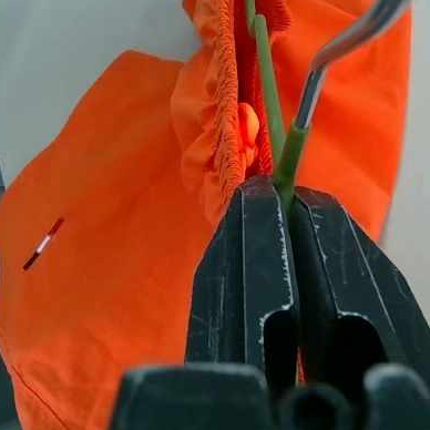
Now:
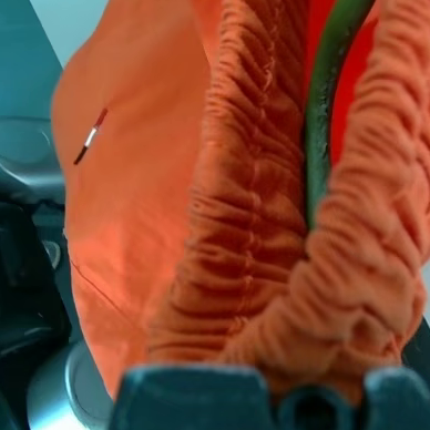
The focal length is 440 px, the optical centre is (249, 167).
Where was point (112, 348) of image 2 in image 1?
out of view
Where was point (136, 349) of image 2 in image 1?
out of view
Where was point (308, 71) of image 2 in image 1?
hidden
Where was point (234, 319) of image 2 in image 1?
out of view
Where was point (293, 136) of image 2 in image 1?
out of view
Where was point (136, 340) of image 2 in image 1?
out of view
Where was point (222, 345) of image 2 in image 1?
out of view
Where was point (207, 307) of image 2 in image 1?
out of view
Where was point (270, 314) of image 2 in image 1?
out of view
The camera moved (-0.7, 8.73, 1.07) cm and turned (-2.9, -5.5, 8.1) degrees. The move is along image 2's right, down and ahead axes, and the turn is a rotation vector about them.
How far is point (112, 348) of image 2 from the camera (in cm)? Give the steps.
Match in image 1: out of view, so can't triangulate
Estimated depth ≈ 18.4 cm
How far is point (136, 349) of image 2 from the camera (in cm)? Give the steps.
Match in image 1: out of view, so can't triangulate
Estimated depth ≈ 17.9 cm
